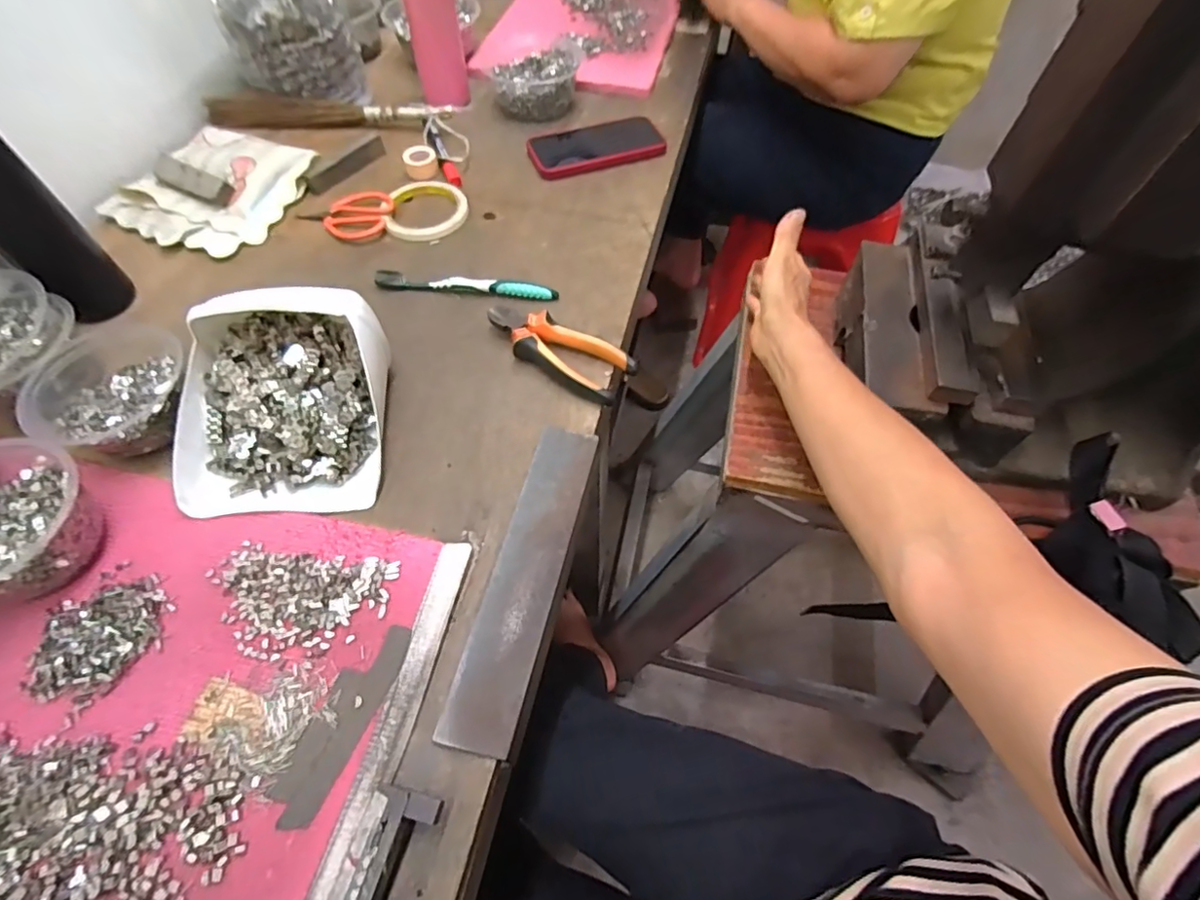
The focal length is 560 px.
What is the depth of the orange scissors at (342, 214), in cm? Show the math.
Edge pixels: (300, 216), (395, 204)
Physical size across the line of sight ≈ 10.9 cm
Apparent size = √((395 - 300)² + (216 - 204)²) = 96 px
Distance = focal length × physical size / apparent size = 560 × 10.9 / 96 = 63.6 cm
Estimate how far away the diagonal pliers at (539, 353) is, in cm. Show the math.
Edge pixels: (498, 306), (625, 378)
Physical size across the line of sight ≈ 13.6 cm
Apparent size = √((625 - 498)² + (378 - 306)²) = 146 px
Distance = focal length × physical size / apparent size = 560 × 13.6 / 146 = 52.2 cm
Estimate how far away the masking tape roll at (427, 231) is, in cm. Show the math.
Edge pixels: (386, 217), (467, 217)
Physical size across the line of sight ≈ 9.4 cm
Apparent size = 467 - 386 = 81 px
Distance = focal length × physical size / apparent size = 560 × 9.4 / 81 = 65.0 cm
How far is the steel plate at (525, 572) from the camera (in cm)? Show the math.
Edge pixels: (574, 433), (468, 753)
Physical size across the line of sight ≈ 25.1 cm
Apparent size = √((574 - 468)² + (753 - 433)²) = 337 px
Distance = focal length × physical size / apparent size = 560 × 25.1 / 337 = 41.7 cm
